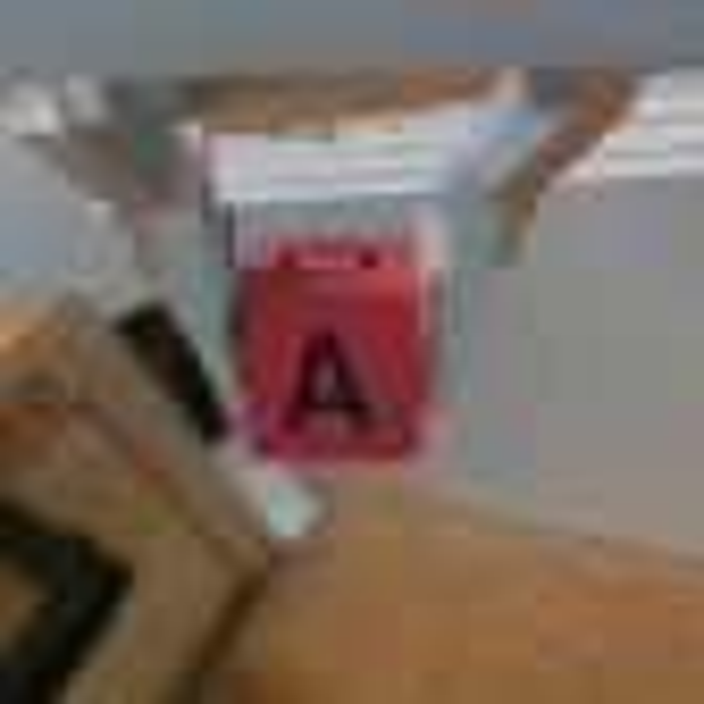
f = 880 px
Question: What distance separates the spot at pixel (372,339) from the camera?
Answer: roughly 17.9 cm

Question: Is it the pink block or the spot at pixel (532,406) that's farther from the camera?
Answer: the spot at pixel (532,406)

